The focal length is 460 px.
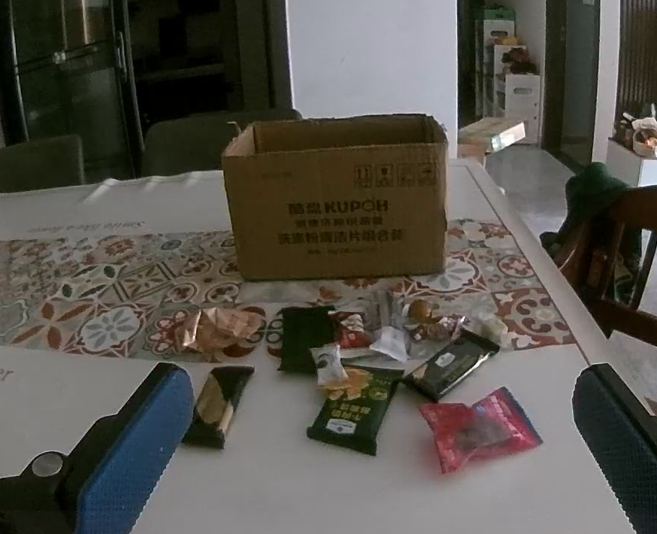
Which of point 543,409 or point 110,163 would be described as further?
point 110,163

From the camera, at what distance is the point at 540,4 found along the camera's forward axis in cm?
299.3

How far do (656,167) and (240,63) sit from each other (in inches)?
81.38

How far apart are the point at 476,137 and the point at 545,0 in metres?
1.944

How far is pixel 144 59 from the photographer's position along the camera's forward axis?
168.0cm

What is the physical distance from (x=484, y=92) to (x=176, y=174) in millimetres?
3540

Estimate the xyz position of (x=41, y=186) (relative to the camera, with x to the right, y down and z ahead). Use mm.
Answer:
(-743, -185, 1014)

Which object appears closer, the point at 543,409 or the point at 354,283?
the point at 543,409

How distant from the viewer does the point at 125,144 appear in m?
1.831

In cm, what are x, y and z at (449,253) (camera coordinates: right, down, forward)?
(14.7, -1.6, 55.0)

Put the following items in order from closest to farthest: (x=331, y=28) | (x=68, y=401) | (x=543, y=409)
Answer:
1. (x=543, y=409)
2. (x=68, y=401)
3. (x=331, y=28)

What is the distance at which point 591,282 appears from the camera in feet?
1.992

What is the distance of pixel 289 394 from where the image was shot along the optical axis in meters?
0.370

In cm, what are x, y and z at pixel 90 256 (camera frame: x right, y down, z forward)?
(-35.9, -0.9, 63.4)

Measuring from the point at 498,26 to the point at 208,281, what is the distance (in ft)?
13.799

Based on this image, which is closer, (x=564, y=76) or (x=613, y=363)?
(x=613, y=363)

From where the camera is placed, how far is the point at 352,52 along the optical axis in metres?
1.486

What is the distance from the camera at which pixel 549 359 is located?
0.366 meters

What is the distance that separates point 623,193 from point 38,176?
4.118 feet

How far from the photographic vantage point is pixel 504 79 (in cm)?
342.8

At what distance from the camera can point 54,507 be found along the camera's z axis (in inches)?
2.36

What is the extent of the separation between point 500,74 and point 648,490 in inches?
159.81

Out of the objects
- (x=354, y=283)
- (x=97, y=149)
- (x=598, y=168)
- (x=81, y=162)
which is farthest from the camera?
(x=97, y=149)
